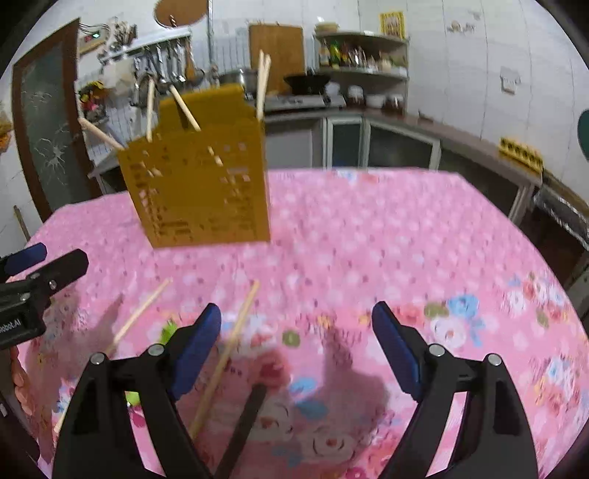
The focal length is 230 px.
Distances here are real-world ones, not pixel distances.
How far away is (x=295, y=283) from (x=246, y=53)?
1.65 metres

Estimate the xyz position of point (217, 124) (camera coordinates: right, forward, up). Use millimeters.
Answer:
(-91, 228, 137)

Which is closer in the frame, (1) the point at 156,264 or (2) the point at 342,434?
(2) the point at 342,434

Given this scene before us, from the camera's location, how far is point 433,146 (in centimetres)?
89.9

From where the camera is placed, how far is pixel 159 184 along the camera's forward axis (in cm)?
19.2

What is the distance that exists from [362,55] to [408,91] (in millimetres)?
452

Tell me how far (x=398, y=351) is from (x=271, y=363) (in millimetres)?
98

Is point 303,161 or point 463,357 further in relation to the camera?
point 303,161

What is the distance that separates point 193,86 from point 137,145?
1.38m

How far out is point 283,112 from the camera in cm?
103.6

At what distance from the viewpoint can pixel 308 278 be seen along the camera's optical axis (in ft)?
0.67

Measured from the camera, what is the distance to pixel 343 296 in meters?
0.19

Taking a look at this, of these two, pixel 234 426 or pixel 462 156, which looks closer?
pixel 234 426

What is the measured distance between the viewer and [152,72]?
0.78 meters

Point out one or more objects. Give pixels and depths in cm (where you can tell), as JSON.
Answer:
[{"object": "chopstick", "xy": [228, 354], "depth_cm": 14.7}, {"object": "gold slotted utensil holder", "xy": [199, 184], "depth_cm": 19.9}, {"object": "green-handled utensil", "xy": [168, 332]}, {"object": "dark handle", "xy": [243, 424], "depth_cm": 10.8}]

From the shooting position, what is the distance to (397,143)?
111.6 centimetres

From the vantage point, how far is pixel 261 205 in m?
0.22

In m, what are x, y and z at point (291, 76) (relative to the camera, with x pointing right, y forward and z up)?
(-0.022, 1.101, 0.995)
